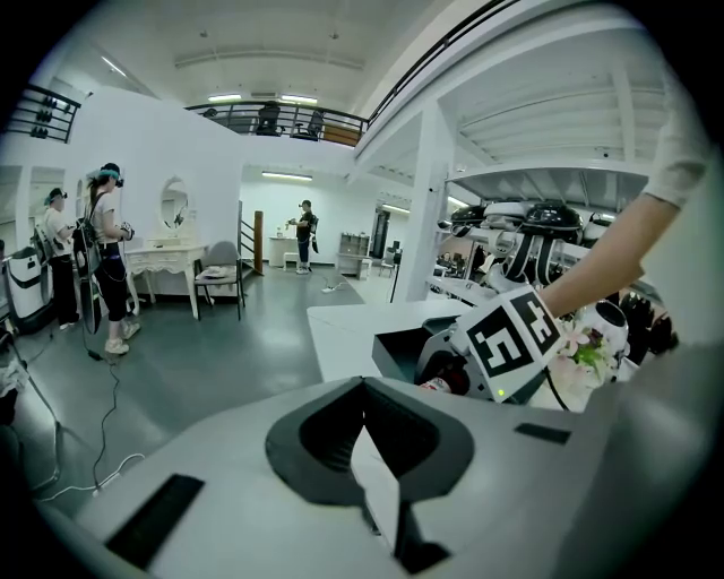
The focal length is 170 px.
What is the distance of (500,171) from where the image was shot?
726mm

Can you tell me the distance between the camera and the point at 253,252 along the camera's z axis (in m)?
3.104

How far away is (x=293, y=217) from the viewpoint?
404.8cm

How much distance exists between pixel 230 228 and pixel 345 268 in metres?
3.479

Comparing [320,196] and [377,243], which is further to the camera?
[377,243]

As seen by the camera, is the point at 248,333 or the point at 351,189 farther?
the point at 351,189

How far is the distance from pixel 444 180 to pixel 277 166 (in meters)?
4.204

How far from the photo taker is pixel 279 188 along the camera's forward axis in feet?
12.131

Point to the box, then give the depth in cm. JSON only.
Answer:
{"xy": [397, 344], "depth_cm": 35.3}

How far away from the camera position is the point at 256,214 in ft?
9.349

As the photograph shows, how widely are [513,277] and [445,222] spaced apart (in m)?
0.645

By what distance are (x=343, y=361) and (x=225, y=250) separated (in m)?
2.151

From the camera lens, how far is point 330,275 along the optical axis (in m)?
4.009

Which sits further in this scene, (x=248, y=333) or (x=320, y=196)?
(x=320, y=196)

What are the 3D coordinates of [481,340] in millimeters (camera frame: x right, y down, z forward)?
(115, 48, 140)

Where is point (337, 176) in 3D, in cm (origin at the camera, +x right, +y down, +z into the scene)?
(-61.1, -306.9, 406.5)

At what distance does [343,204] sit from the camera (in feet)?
14.329

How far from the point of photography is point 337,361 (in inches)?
12.73
